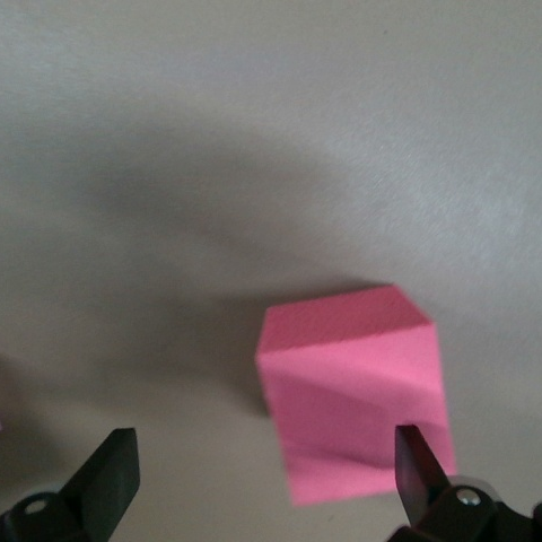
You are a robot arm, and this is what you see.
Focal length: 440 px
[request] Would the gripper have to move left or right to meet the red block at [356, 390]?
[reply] Looks like right.
